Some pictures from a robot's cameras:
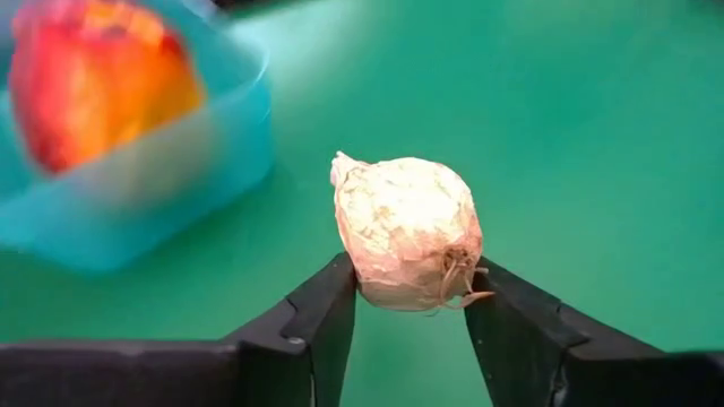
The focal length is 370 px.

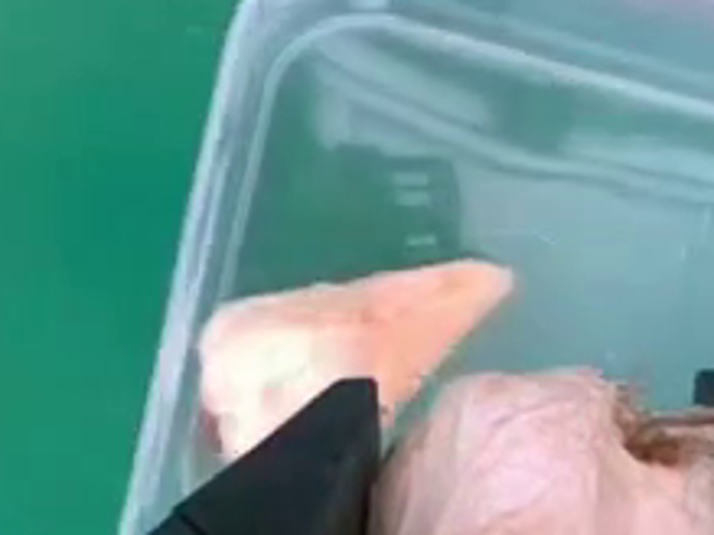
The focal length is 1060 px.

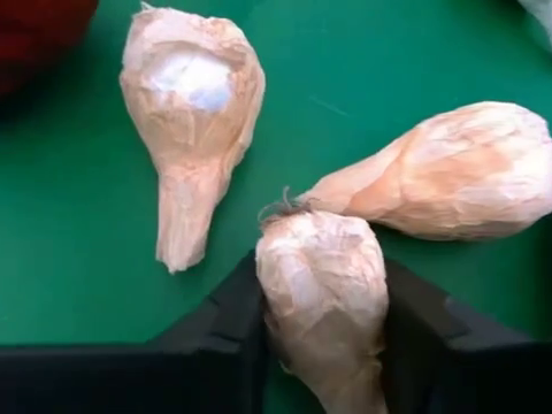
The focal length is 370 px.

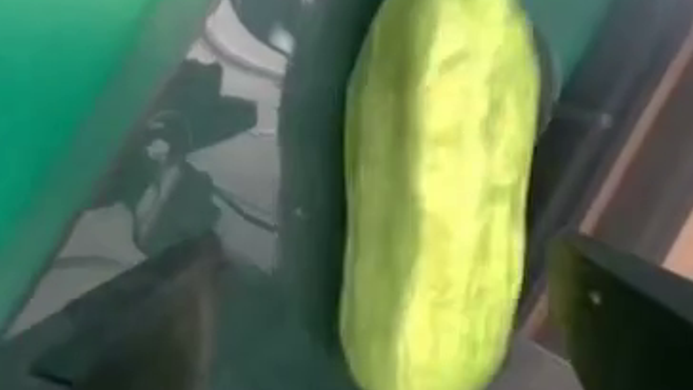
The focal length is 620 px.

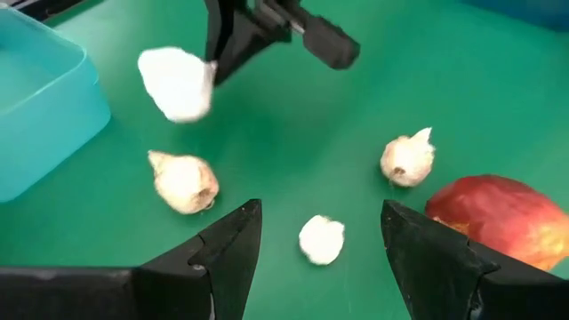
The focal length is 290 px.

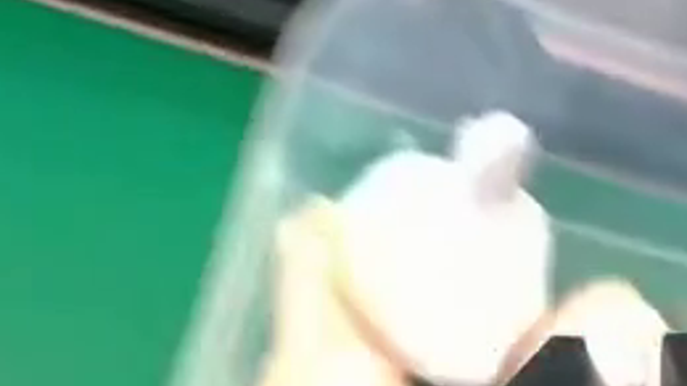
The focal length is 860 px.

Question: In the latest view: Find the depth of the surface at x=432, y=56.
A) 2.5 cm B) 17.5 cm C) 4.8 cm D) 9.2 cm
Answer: B)

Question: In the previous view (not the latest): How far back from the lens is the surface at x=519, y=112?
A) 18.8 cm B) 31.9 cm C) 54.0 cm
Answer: B)

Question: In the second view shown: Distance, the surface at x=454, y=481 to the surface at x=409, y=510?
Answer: 0.5 cm

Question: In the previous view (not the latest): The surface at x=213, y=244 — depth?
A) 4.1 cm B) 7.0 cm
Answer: B)

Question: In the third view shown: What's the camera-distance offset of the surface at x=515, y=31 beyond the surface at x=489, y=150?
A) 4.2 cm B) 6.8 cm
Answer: B)

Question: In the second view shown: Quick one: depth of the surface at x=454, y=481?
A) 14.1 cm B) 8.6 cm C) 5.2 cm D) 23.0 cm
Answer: B)

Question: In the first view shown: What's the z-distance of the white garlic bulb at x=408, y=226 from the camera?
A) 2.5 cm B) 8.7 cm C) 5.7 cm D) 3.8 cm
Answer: B)

